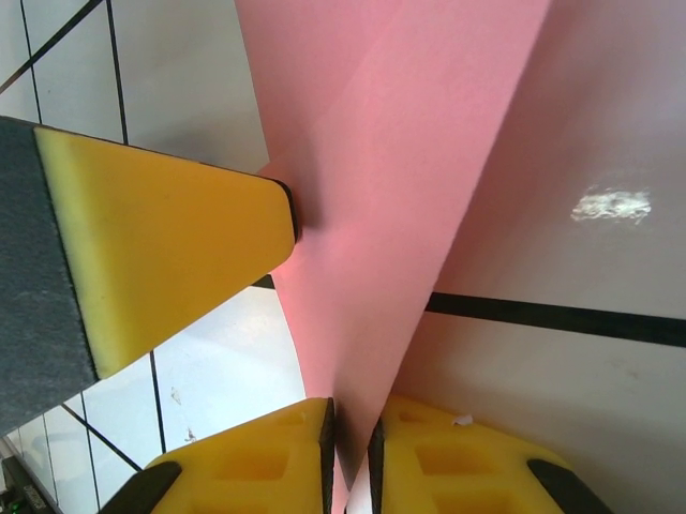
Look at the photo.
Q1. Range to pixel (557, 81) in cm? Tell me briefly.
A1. About 6.2 cm.

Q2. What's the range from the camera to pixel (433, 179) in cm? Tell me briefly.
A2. It's about 7.1 cm away.

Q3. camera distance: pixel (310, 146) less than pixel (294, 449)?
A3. No.

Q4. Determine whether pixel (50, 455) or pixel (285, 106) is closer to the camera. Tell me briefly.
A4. The nearer one is pixel (285, 106).

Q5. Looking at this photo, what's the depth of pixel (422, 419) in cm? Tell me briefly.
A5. It's 7.8 cm away.

